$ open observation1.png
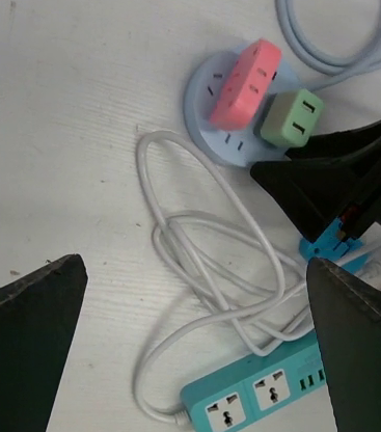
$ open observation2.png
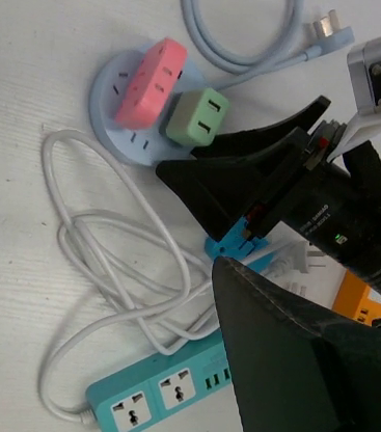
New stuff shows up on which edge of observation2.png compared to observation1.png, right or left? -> right
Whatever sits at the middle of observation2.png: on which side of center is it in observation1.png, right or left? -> right
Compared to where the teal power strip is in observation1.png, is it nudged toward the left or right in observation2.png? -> left
